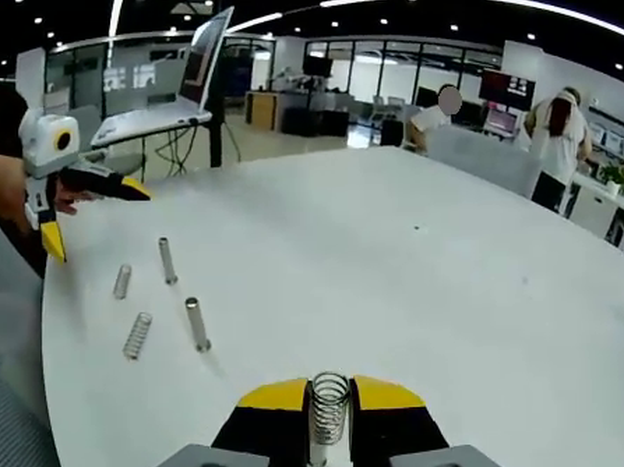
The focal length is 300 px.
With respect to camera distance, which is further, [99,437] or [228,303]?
[228,303]

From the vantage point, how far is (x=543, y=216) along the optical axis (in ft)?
2.368

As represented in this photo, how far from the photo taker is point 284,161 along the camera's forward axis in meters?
0.843

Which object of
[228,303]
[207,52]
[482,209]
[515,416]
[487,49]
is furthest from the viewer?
[487,49]

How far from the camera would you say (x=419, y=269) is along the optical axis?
1.324 feet

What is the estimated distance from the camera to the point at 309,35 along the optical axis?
5.455m

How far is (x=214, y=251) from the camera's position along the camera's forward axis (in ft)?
1.312

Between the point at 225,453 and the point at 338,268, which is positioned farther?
the point at 338,268

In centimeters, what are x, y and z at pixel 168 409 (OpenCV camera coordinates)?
(-11.9, 14.0, 18.9)

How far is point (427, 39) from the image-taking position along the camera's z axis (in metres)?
4.504

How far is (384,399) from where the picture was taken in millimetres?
84

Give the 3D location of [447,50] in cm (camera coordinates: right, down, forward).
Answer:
(248.9, -349.3, 437.7)

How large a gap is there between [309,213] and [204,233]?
0.190 m

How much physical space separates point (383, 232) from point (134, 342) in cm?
40.9

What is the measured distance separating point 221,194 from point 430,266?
1.385ft

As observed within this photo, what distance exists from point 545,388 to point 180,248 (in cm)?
50.0

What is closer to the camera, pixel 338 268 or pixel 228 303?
pixel 228 303

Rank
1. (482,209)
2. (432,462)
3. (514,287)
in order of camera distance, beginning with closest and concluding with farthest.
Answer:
(432,462)
(514,287)
(482,209)

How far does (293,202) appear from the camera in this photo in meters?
0.573

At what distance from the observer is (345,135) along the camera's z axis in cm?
516.6

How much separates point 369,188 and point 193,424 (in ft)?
2.017

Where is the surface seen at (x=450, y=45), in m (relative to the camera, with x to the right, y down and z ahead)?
(2.537, -3.598, 4.302)

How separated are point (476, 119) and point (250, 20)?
15.271ft
